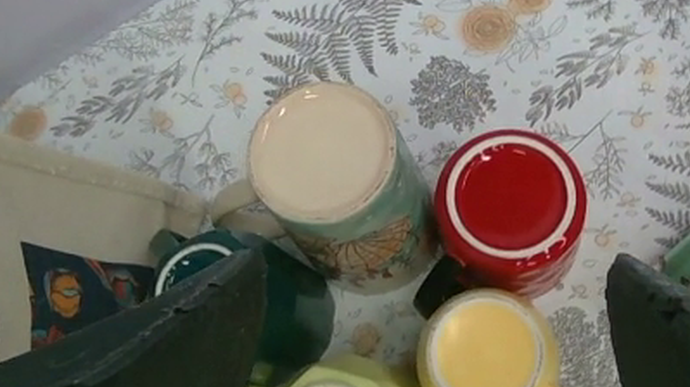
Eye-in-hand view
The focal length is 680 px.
Question: how far till the fingertips are even with the red mug @ column 512, row 196
(Unit: cm) Number only.
Answer: 14.6

Question: how far till the fingertips are even with the yellow mug @ column 490, row 353
(Unit: cm) Number only.
Answer: 6.2

Question: how far till the fingertips are even with the dark teal mug @ column 296, row 330
(Unit: cm) Number only.
Answer: 9.5

Question: how far till the fingertips are even with the floral teal mug @ column 336, row 178
(Unit: cm) Number only.
Answer: 12.4

Question: side-to-side offset of the red mug @ column 512, row 196 from fingertips
(Unit: cm)
Answer: 4.0 to the right

